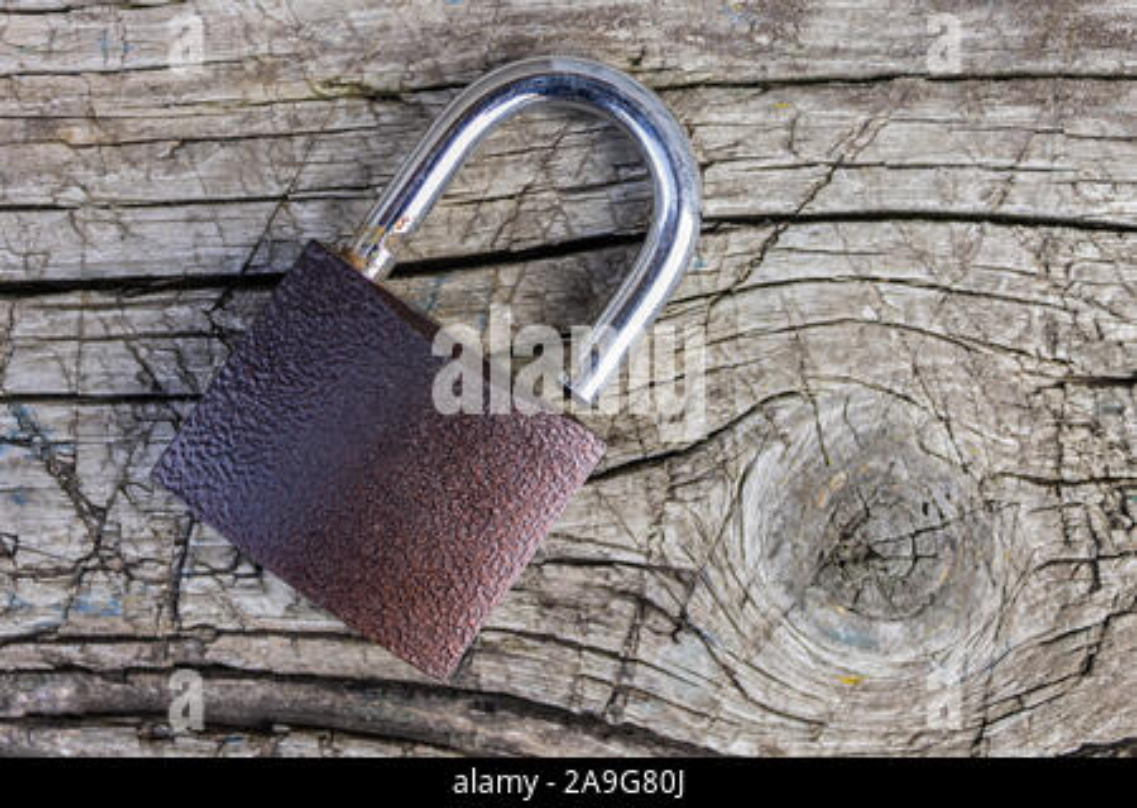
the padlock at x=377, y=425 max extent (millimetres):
85
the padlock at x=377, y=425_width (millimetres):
49
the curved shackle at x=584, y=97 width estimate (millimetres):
40
